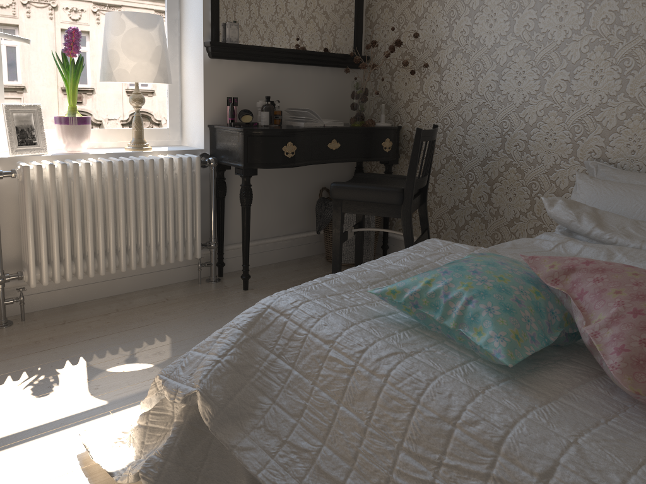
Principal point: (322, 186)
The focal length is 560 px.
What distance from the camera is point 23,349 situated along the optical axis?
6.95 feet

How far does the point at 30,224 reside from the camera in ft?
7.49

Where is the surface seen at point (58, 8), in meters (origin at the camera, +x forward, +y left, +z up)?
(2.62, 1.25, 0.84)

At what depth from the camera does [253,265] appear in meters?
3.21

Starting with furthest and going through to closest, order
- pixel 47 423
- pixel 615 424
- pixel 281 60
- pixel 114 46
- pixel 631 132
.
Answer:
pixel 281 60 → pixel 114 46 → pixel 631 132 → pixel 47 423 → pixel 615 424

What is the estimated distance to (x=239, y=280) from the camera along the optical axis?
9.78 feet

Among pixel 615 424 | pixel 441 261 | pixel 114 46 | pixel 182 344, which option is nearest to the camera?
pixel 615 424

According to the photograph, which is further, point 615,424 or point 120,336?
point 120,336

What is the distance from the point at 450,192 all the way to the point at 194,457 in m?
2.19

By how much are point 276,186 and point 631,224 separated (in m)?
1.89

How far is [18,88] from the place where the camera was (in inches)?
101

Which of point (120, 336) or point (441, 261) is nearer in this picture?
point (441, 261)

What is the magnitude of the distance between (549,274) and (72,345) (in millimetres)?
1837

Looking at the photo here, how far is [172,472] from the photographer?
1.19 meters

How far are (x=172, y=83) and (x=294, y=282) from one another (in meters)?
1.26

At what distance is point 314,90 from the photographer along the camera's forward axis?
3330 mm

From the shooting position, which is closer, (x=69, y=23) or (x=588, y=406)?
(x=588, y=406)

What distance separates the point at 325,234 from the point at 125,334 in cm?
138

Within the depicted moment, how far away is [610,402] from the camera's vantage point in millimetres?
891

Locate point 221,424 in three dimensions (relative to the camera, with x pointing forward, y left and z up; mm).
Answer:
(1173, 213, -503)

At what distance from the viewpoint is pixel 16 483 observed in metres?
1.39

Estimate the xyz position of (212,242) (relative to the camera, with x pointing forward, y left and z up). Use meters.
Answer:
(2.90, 0.57, -0.30)

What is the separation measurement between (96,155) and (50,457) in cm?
142
